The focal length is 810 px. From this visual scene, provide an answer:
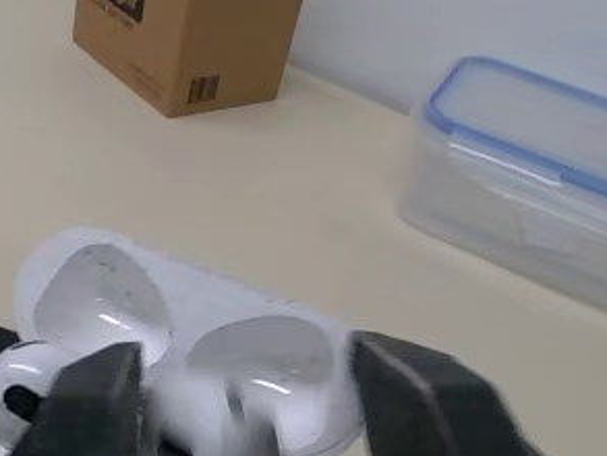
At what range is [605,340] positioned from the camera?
1.526 ft

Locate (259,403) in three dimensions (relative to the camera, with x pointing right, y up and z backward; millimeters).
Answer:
(-6, -23, -105)

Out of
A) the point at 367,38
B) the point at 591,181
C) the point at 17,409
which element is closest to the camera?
the point at 17,409

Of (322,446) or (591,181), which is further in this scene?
(591,181)

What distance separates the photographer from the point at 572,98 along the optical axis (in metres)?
0.59

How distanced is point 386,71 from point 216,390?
0.58 meters

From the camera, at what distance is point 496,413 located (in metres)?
0.08

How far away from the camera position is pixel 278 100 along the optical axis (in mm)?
625

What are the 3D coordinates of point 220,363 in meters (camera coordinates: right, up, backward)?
(-0.011, -0.018, -0.107)

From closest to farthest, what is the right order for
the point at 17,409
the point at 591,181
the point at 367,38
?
1. the point at 17,409
2. the point at 591,181
3. the point at 367,38

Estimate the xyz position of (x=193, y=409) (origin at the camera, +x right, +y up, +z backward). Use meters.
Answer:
(-0.013, -0.022, -0.096)

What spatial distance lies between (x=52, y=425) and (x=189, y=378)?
30 mm

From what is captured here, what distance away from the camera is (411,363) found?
0.286 ft

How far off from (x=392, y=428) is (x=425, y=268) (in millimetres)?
402

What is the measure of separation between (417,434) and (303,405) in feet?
0.10

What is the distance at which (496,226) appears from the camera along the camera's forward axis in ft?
1.63

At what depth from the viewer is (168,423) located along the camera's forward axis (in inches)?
3.77

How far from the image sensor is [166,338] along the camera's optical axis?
10.8 centimetres

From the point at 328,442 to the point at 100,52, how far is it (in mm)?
552

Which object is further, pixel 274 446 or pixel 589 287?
pixel 589 287

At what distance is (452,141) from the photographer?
0.49 meters

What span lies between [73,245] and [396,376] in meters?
0.05

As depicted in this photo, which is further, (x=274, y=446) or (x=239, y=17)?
(x=239, y=17)
